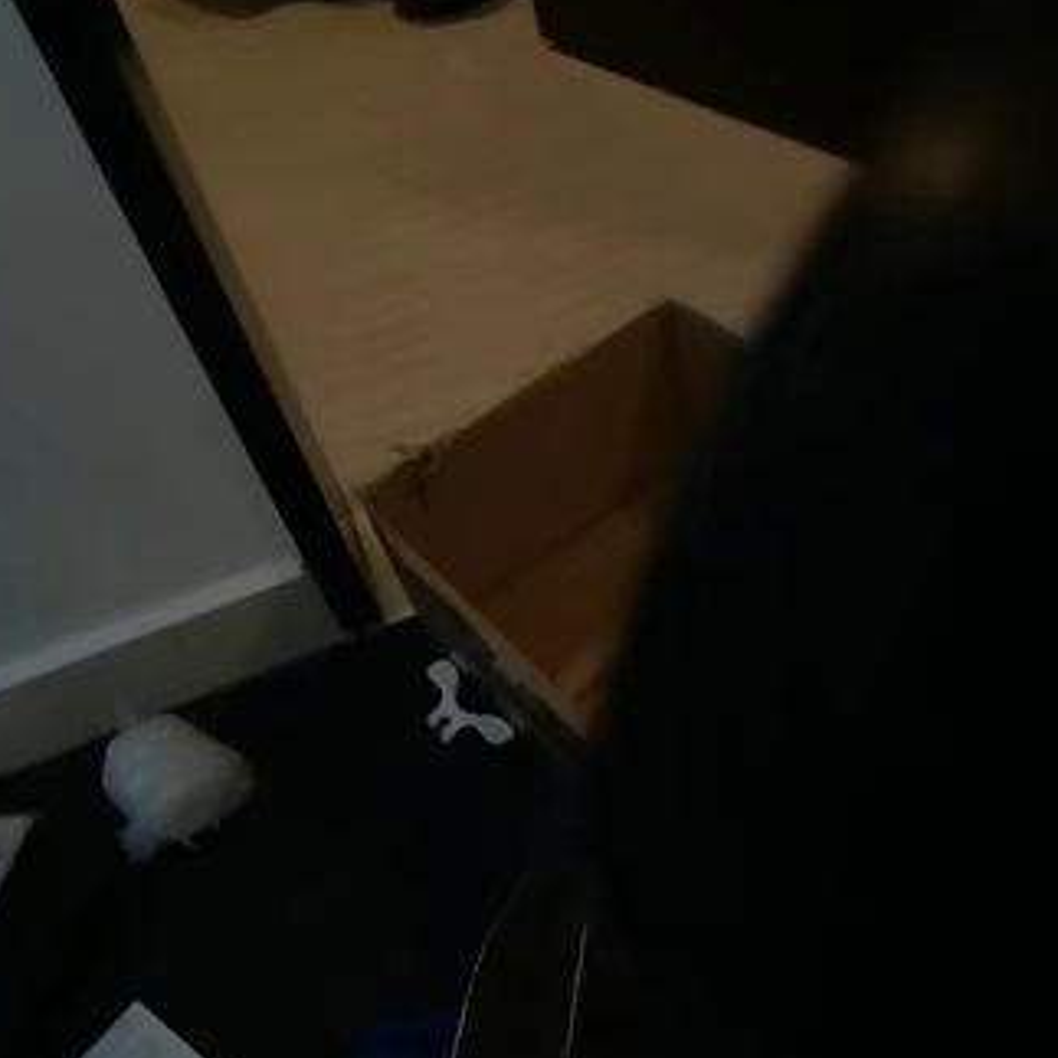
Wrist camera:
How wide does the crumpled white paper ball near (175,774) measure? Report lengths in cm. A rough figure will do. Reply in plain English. Something like 9 centimetres.
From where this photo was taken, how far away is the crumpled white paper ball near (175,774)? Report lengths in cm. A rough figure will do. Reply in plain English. I'd say 87 centimetres.
